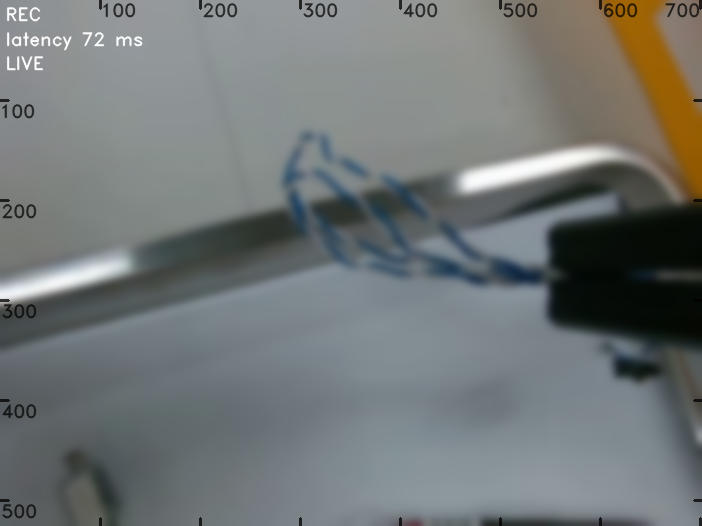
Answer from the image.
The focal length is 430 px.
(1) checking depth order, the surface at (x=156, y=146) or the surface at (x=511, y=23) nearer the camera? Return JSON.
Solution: {"result": "surface at (x=156, y=146)"}
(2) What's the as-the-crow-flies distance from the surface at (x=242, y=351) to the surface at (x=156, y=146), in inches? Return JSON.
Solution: {"result_in": 3.9}
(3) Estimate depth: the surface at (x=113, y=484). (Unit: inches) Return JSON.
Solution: {"result_in": 6.3}
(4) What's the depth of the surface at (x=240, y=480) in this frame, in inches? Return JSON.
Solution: {"result_in": 6.5}
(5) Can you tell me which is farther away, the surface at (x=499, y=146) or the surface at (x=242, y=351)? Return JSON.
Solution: {"result": "surface at (x=499, y=146)"}
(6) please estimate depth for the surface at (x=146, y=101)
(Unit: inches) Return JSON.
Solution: {"result_in": 7.6}
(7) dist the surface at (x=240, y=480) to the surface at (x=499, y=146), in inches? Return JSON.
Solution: {"result_in": 7.6}
